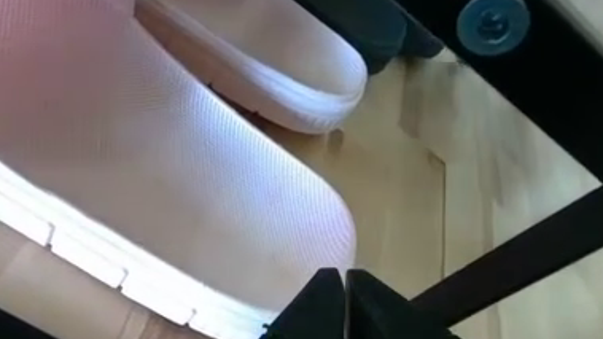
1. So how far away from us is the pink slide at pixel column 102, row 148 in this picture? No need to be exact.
Close to 17 cm.
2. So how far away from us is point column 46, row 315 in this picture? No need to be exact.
Close to 15 cm.
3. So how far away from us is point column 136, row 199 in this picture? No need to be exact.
Close to 17 cm.
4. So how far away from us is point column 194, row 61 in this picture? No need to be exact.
Close to 24 cm.
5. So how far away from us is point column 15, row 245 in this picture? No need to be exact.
Close to 16 cm.
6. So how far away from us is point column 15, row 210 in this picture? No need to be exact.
Close to 16 cm.
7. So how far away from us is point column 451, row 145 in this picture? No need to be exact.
Approximately 38 cm.
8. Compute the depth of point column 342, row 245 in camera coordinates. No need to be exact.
Close to 20 cm.
